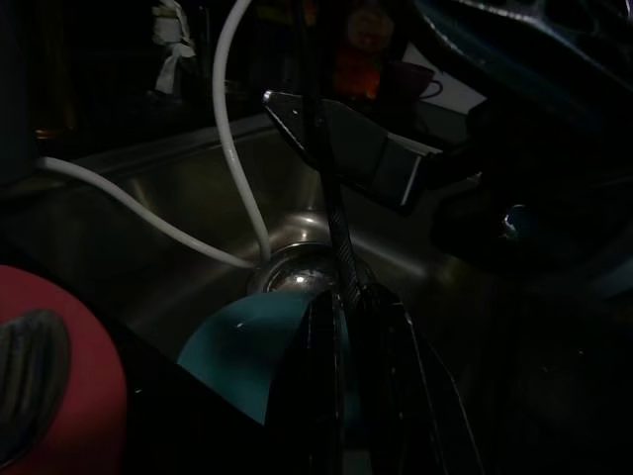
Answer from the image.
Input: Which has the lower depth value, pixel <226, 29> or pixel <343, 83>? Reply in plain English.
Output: Pixel <226, 29> is the nearer one.
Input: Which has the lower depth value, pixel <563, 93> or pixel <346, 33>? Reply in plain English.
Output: Pixel <563, 93> is the nearer one.
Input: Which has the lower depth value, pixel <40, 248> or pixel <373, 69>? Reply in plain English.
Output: Pixel <40, 248> is the nearer one.
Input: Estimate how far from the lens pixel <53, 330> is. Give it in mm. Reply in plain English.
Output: About 179 mm.
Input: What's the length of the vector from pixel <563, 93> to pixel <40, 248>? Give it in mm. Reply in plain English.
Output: 373 mm
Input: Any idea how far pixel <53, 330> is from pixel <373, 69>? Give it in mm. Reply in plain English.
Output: Close to 646 mm.
